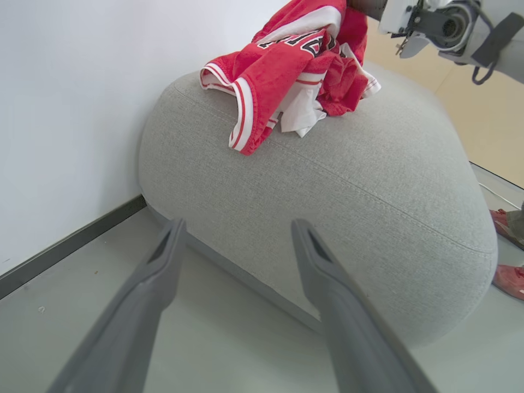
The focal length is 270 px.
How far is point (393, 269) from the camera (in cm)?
31.6
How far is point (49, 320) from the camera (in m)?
0.383
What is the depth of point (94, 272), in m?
0.459
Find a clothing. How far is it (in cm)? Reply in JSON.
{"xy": [277, 77], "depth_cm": 28.5}
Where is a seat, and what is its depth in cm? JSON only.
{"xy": [343, 197], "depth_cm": 32.3}
